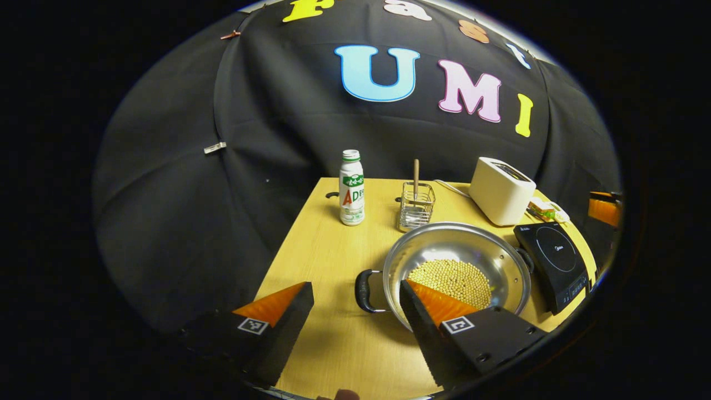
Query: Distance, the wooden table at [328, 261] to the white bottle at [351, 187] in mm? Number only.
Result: 179
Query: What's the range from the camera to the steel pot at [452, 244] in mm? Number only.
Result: 320
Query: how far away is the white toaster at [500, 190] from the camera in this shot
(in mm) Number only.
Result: 401
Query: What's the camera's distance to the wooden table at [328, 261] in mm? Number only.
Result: 330
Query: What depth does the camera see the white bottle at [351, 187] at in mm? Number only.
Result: 375
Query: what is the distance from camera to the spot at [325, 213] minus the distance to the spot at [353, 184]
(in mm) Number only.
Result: 101
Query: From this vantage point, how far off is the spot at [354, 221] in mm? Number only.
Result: 425
